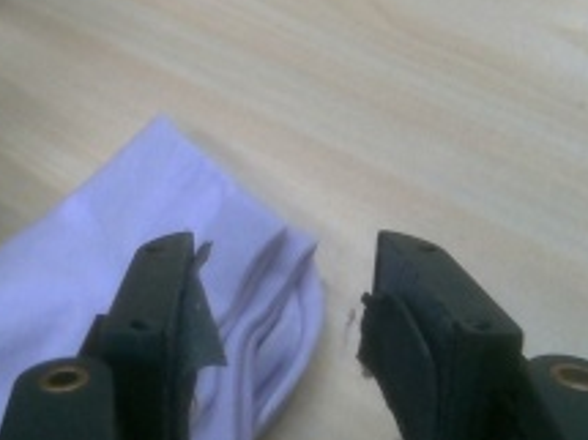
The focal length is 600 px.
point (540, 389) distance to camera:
2.7 inches
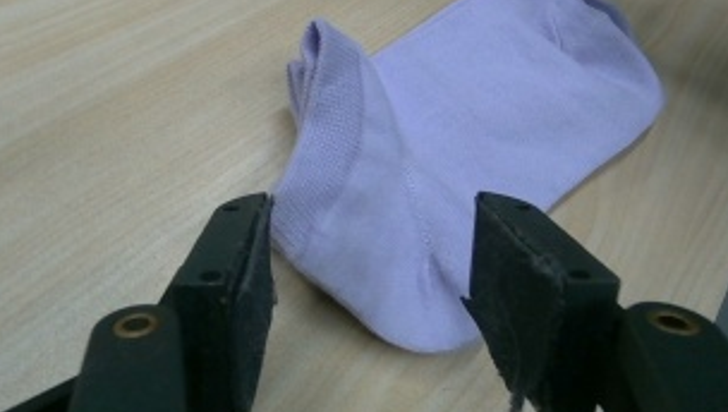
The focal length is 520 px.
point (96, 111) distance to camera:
5.9 inches
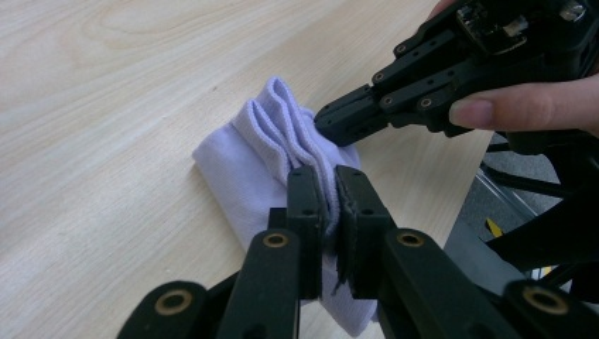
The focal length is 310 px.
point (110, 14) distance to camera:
7.4 inches
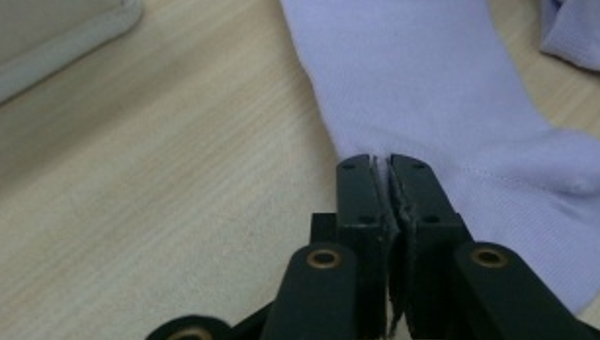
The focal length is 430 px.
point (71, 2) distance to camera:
5.4 inches
